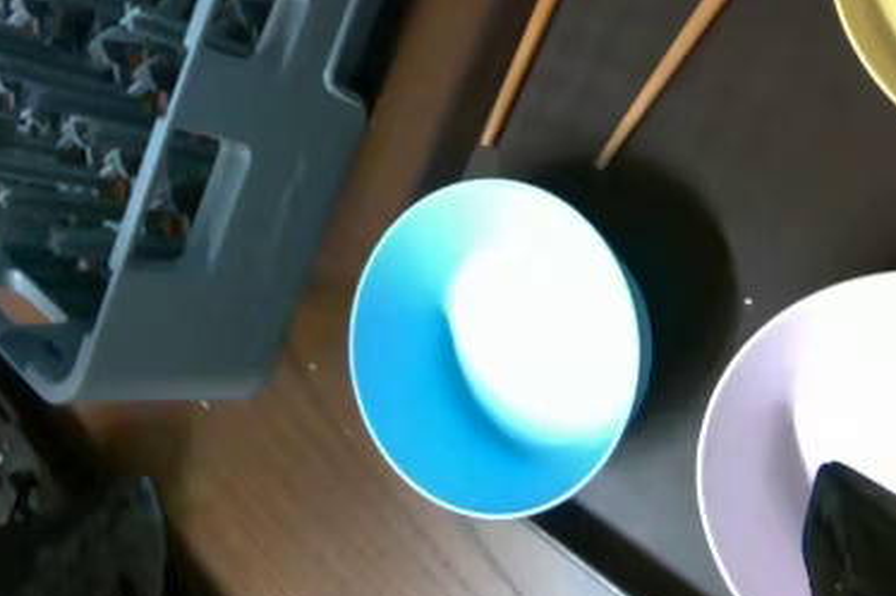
how far do I still have to push forward to be even with the light-blue bowl at x=499, y=307 The light-blue bowl at x=499, y=307: 8.3 inches.
gripper has to go right for the light-blue bowl at x=499, y=307? Answer yes or no. yes
